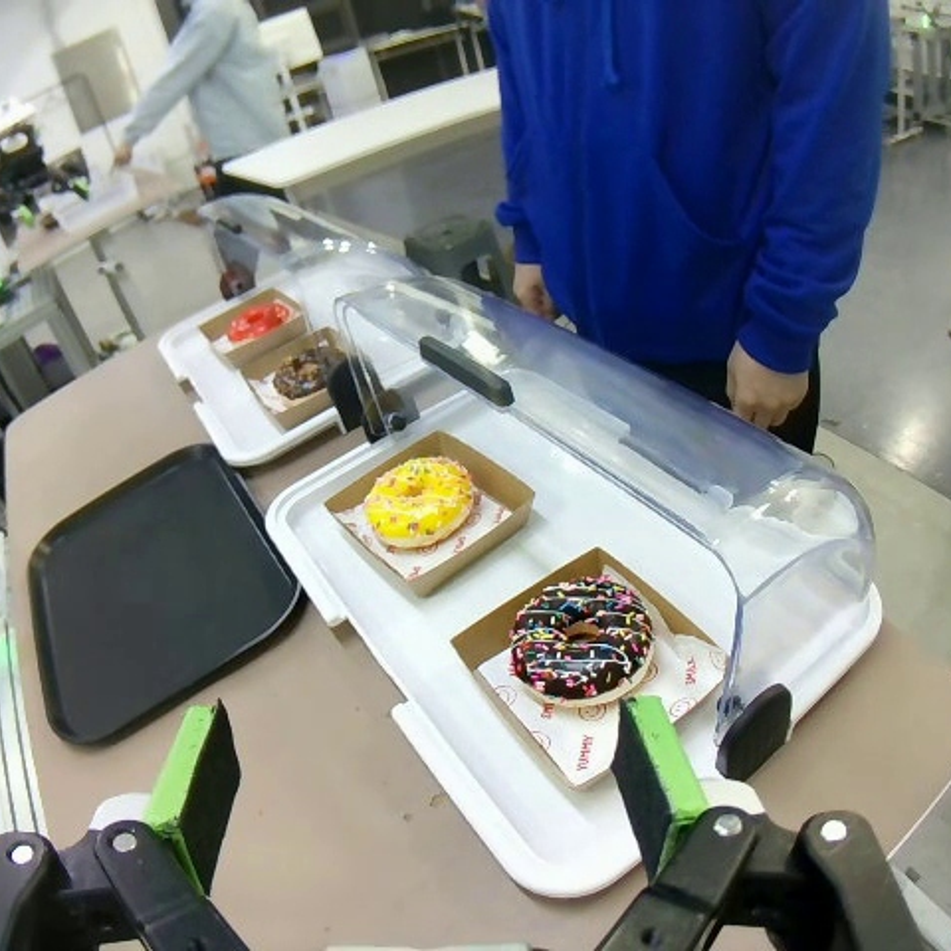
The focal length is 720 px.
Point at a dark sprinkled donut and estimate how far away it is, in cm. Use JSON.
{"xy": [581, 642], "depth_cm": 44.3}
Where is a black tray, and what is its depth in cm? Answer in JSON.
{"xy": [159, 583], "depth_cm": 64.0}
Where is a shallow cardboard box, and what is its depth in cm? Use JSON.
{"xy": [494, 480], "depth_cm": 59.8}
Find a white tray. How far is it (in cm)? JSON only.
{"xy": [563, 843], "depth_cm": 38.1}
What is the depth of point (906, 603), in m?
1.31
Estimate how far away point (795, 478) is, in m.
0.34
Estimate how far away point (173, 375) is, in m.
0.96
